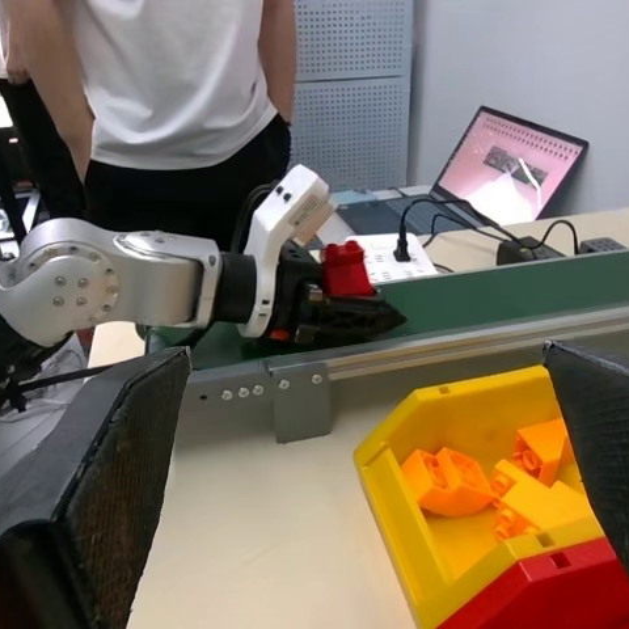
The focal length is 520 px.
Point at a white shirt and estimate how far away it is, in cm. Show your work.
Pixel: (174, 84)
Opposite edges: (86, 86), (264, 78)
Span in the image = sqrt((264 - 86)**2 + (86 - 78)**2) = 178 px
Actual span ~ 29.3 cm
Distance from the camera = focal length * actual span / span in the image = 520 * 29.3 / 178 = 85.6 cm
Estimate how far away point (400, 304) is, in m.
0.41
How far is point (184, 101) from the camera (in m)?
0.85
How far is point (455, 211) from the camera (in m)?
1.13
